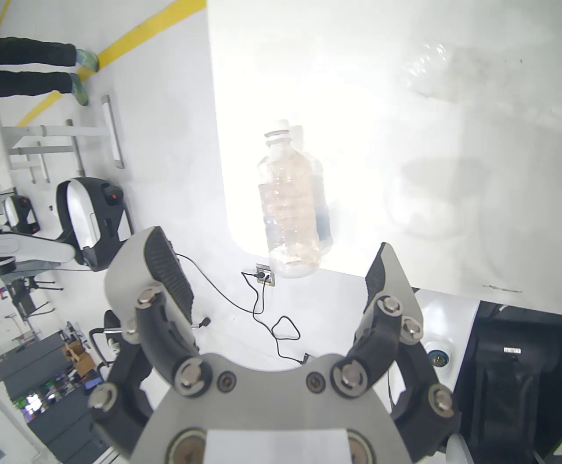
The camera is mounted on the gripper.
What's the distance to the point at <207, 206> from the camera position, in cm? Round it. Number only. 120
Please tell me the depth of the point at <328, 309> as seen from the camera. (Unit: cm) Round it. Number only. 104
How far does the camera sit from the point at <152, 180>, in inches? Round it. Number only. 53
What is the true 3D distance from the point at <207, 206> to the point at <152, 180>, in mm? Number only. 476
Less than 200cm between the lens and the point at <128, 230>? yes
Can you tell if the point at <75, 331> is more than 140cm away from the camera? yes
